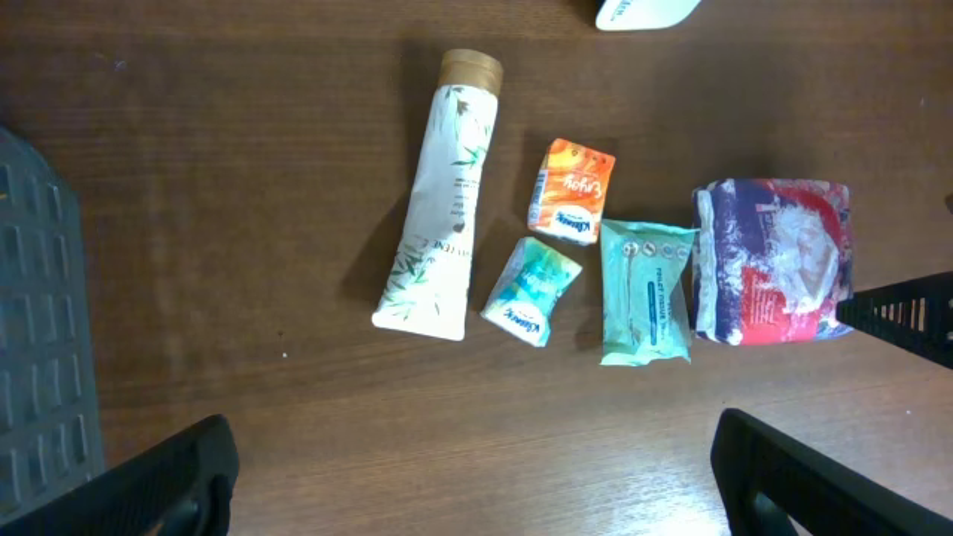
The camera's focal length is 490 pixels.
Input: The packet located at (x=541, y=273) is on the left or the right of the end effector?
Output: right
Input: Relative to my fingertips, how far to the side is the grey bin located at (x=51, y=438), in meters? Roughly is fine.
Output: left by 0.23 meters
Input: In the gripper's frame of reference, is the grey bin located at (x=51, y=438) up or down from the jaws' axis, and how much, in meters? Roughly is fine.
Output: down by 0.13 meters
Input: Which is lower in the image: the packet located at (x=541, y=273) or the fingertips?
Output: the fingertips
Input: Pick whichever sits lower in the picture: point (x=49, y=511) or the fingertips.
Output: point (x=49, y=511)
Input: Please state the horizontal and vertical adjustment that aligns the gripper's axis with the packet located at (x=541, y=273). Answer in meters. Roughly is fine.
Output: right by 0.05 meters, then down by 0.09 meters
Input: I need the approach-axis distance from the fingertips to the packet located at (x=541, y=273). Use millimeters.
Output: roughly 257 millimeters
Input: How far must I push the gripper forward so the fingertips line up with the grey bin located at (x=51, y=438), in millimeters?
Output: roughly 123 millimeters
